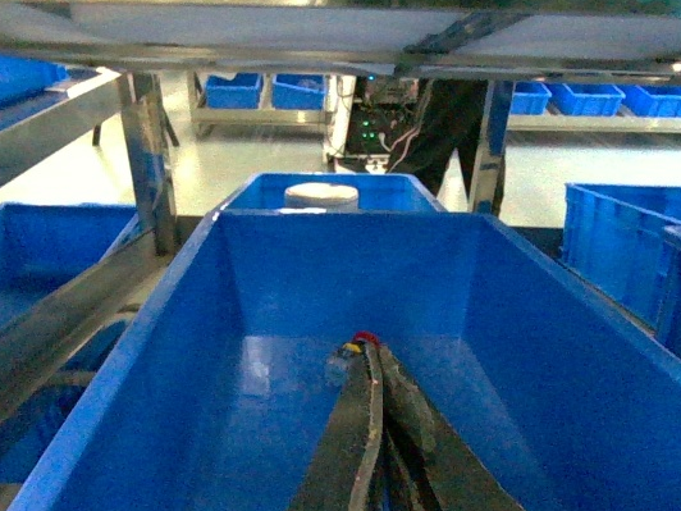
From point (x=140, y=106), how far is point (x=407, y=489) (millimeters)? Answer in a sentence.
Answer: Point (x=407, y=489) lies at a distance from point (x=140, y=106) of about 1018 millimeters.
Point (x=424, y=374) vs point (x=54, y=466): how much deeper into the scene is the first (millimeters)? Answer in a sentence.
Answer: Subtracting the depth of point (x=54, y=466) from that of point (x=424, y=374) gives 393 millimeters.
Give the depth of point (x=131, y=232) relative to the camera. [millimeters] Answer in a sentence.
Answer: Point (x=131, y=232) appears at a camera distance of 1090 millimeters.
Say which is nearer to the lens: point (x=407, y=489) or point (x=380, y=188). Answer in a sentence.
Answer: Of point (x=407, y=489) and point (x=380, y=188), nearest the camera position is point (x=407, y=489).
